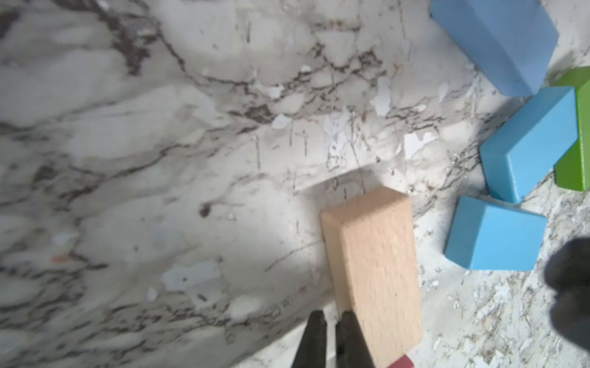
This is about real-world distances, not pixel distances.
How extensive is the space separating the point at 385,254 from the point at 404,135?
0.145 feet

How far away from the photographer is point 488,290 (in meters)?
0.15

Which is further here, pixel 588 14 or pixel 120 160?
pixel 588 14

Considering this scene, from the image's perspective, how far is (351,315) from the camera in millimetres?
88

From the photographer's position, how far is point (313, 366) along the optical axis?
7.2 centimetres

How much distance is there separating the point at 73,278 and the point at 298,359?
0.06m

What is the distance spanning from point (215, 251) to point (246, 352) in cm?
3.7

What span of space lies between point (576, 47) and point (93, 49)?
222 mm

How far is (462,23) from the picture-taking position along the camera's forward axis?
0.304 ft

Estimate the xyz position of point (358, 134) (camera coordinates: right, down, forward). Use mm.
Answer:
(23, -17, 98)

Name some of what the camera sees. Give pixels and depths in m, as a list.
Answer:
- green block (588, 126): 0.131 m
- blue blocks (529, 143): 0.114 m
- tan block (374, 272): 0.091 m

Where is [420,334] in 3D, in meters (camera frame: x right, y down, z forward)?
(0.049, 0.054, 0.106)

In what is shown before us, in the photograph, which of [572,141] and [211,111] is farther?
[572,141]

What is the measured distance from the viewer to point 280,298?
0.332 ft

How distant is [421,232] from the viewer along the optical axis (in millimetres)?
121

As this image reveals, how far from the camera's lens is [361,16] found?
3.47 inches

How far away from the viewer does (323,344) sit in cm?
8.3
